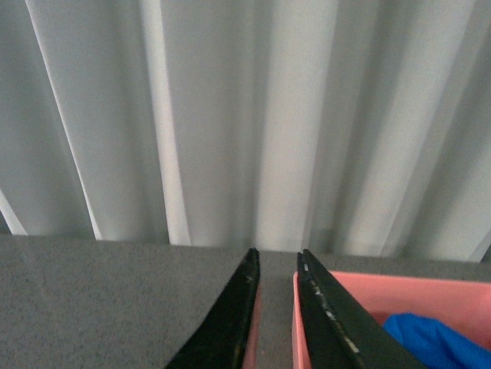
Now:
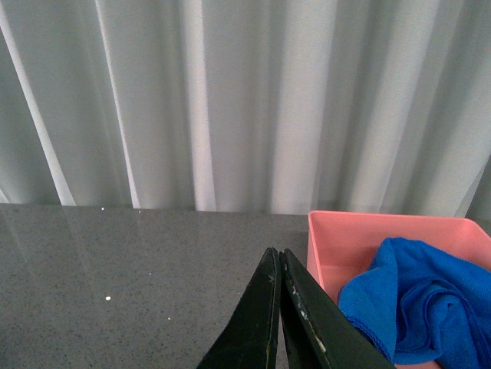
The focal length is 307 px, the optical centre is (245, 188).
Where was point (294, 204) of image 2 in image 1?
[282, 239]
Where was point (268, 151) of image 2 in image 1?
[251, 180]
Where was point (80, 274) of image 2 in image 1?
[10, 338]
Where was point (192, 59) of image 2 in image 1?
[154, 71]
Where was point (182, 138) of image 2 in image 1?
[150, 161]
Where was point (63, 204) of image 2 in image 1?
[13, 232]
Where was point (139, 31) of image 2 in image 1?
[87, 34]
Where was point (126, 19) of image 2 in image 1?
[67, 19]
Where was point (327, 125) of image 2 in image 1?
[322, 153]
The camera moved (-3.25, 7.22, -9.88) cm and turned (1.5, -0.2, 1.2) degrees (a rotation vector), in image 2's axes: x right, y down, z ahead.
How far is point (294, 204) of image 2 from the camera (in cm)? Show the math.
In image 1: (282, 239)
Lens distortion: small
Without the rotation = (282, 239) rotated by (-1.5, 0.2, -1.2) degrees = (284, 247)
Parallax in y = 247 - 204 = 43 px
Pixels from centre = 247 - 188 = 59 px
Depth = (focal length * move down - pixels from centre * move ahead) / parallax = (307 * 7.22 - 59 * (-9.88)) / 43 = (2216.54 - (-582.92)) / 43 = 2799.46 / 43 = 65.1 cm
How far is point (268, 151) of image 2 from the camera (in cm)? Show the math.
In image 1: (251, 180)
Lens distortion: small
Without the rotation = (251, 180) rotated by (-1.5, 0.2, -1.2) degrees = (252, 188)
Parallax in y = 188 - 151 = 37 px
Pixels from centre = 188 - 188 = 0 px
Depth = (focal length * move down - pixels from centre * move ahead) / parallax = (307 * 7.22 - 0 * (-9.88)) / 37 = (2216.54 - 0) / 37 = 2216.54 / 37 = 59.9 cm
